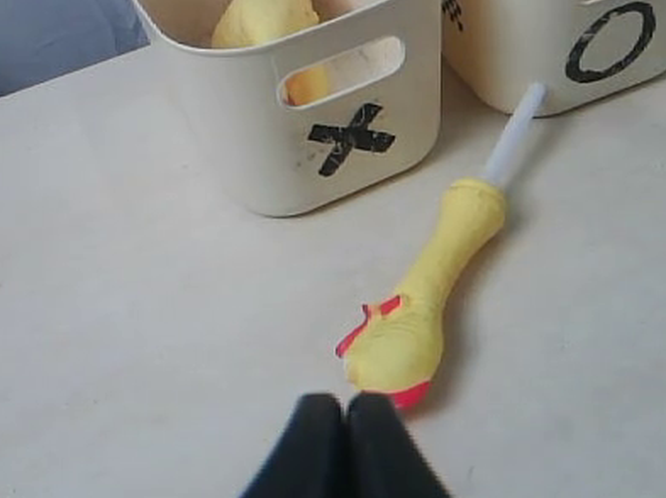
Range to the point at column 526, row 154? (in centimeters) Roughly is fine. 56 centimeters
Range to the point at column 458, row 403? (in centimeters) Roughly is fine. 45 centimeters
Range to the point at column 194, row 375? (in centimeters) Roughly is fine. 48 centimeters
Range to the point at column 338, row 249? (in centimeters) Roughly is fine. 53 centimeters
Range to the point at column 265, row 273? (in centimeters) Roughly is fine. 52 centimeters
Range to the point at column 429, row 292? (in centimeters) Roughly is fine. 46 centimeters
